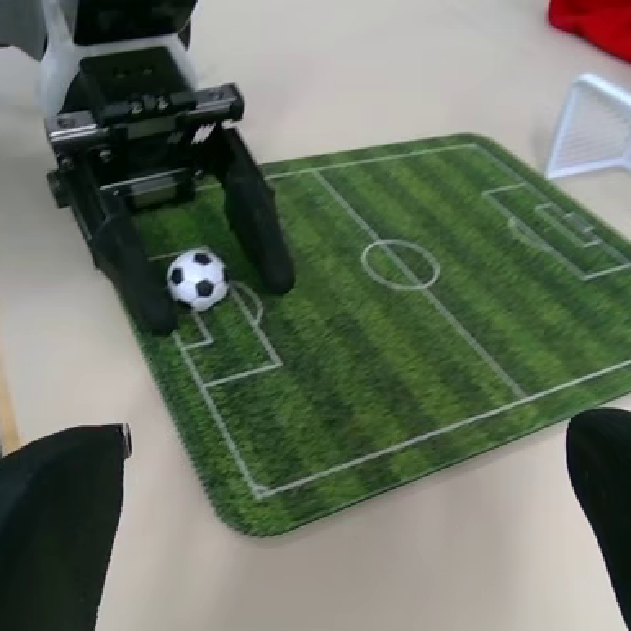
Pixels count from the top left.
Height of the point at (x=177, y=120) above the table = 5.3 centimetres
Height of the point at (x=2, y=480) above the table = 10.2 centimetres
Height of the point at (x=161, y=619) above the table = 0.0 centimetres
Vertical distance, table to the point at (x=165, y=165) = 2.9 centimetres
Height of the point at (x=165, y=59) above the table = 7.0 centimetres
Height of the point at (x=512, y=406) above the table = 0.0 centimetres
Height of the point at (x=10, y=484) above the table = 10.2 centimetres
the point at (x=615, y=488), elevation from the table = 9.7 centimetres
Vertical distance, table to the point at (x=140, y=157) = 3.6 centimetres
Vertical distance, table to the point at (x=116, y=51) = 7.2 centimetres
